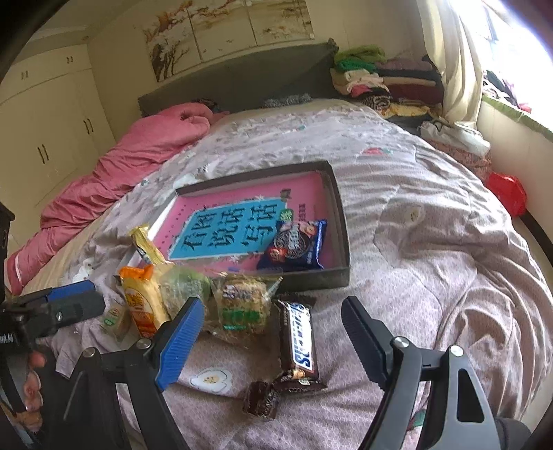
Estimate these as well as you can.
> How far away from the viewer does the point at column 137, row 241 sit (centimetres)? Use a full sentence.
The point at column 137, row 241 appears at a camera distance of 26.4 centimetres.
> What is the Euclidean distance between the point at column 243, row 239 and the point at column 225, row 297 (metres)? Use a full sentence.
In the real scene, the point at column 243, row 239 and the point at column 225, row 297 are separated by 0.119 metres, point to point.
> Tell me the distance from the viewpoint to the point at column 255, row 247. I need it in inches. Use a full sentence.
From where the picture was taken, the point at column 255, row 247 is about 10.0 inches away.
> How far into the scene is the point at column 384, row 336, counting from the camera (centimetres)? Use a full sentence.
The range from the camera to the point at column 384, row 336 is 7.4 centimetres.
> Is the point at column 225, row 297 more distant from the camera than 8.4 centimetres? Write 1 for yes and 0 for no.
1
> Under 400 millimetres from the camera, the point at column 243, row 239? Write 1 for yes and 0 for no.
1
